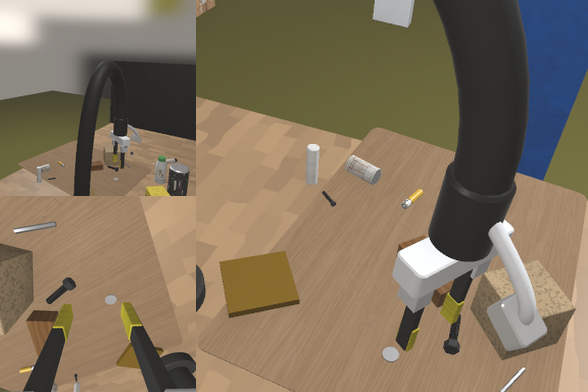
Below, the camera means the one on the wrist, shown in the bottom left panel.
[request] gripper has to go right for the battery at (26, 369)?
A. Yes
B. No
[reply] B
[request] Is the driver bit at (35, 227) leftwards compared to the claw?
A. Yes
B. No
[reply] A
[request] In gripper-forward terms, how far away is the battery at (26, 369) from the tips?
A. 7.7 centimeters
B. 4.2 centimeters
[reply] B
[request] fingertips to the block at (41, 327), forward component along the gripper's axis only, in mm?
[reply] 24 millimeters
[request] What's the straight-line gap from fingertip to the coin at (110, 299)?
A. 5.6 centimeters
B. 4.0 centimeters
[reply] A
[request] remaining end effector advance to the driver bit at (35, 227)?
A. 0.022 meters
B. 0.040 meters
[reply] B
